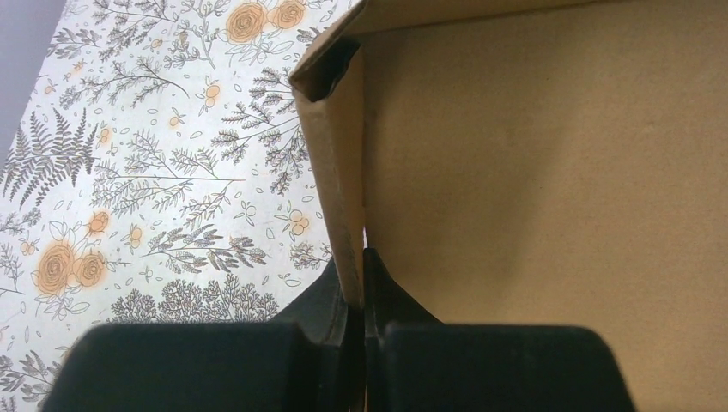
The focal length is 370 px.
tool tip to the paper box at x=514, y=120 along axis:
39 millimeters
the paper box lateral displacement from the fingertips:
right: 61 millimeters
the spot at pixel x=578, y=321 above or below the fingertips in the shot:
below
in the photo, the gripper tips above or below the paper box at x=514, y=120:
below
